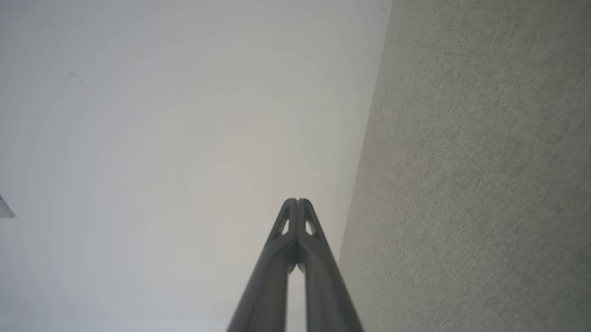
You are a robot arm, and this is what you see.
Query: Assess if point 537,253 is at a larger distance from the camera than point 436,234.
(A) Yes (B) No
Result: B
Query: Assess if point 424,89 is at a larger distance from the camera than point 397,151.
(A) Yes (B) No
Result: B
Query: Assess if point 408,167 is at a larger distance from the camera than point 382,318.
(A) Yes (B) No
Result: B
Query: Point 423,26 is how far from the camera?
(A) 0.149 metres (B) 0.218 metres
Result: B
